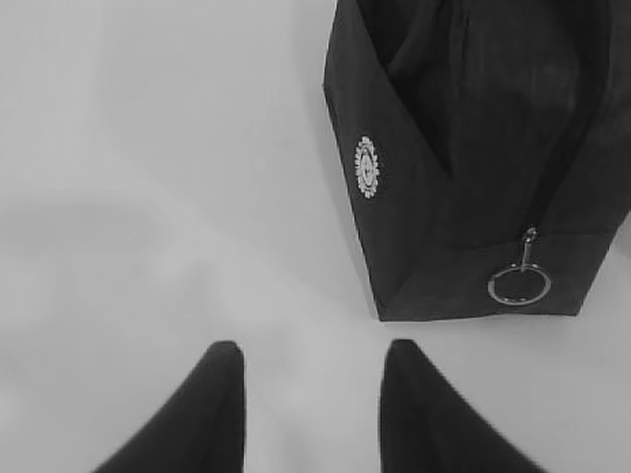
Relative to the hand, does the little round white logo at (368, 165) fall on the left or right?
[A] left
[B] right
[B] right
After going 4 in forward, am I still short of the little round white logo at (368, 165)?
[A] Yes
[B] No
[A] Yes
